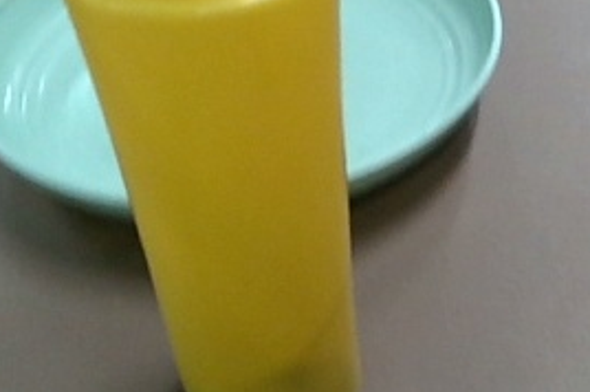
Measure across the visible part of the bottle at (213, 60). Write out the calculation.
Real size ~ 4.4 cm
Endpoints: (88, 66), (339, 55)
Apparent size = sqrt((339 - 88)**2 + (66 - 55)**2) = 251 px
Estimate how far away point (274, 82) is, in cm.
14.7
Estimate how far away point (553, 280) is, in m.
0.265
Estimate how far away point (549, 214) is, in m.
0.285
